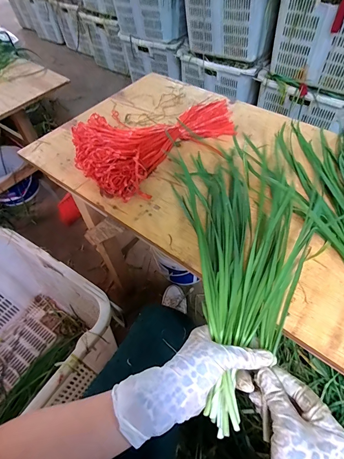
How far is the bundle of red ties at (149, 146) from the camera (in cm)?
57.3
